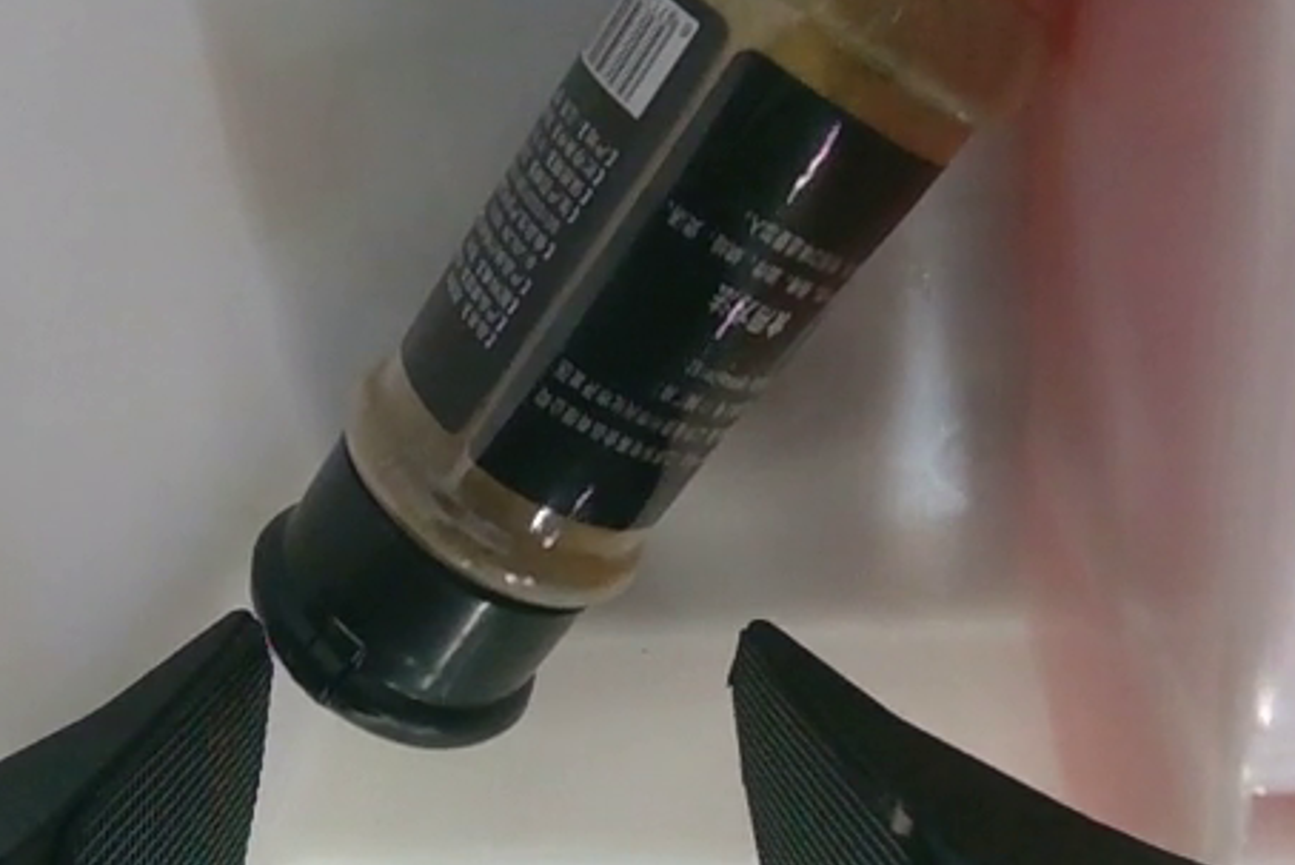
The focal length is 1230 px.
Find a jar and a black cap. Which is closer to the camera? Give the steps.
Jar: pixel (805, 52), depth ≈ 10.5 cm
Black cap: pixel (403, 643), depth ≈ 13.4 cm
Comparison: 10.5 < 13.4
Closer to the camera: jar
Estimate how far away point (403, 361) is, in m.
0.135
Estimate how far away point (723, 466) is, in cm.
16.8
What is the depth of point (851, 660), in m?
0.169
